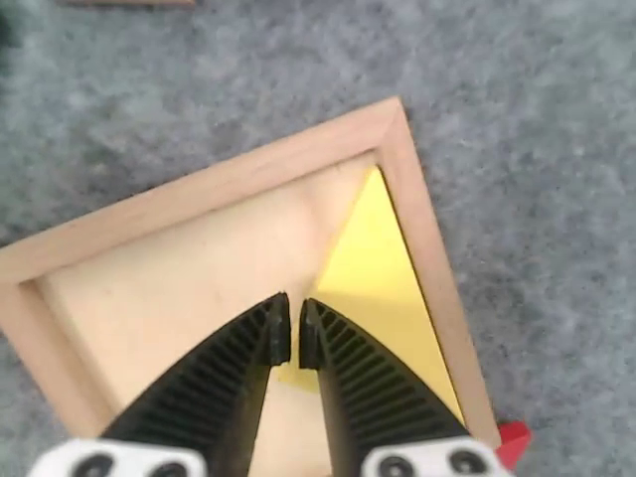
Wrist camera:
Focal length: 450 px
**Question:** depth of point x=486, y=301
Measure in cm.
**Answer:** In this image, the depth of point x=486, y=301 is roughly 15.4 centimetres.

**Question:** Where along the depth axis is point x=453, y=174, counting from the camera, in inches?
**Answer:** From the viewpoint of this photo, point x=453, y=174 is 5.5 inches away.

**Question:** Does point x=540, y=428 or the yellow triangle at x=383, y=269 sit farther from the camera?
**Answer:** Of the two, point x=540, y=428 and the yellow triangle at x=383, y=269, the farther is point x=540, y=428.

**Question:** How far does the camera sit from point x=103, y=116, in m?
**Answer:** Point x=103, y=116 lies at roughly 0.125 metres from the camera.

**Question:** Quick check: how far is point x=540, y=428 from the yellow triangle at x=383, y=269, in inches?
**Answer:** The actual distance between point x=540, y=428 and the yellow triangle at x=383, y=269 is close to 3.7 inches.

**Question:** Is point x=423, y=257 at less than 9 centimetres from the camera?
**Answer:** No.

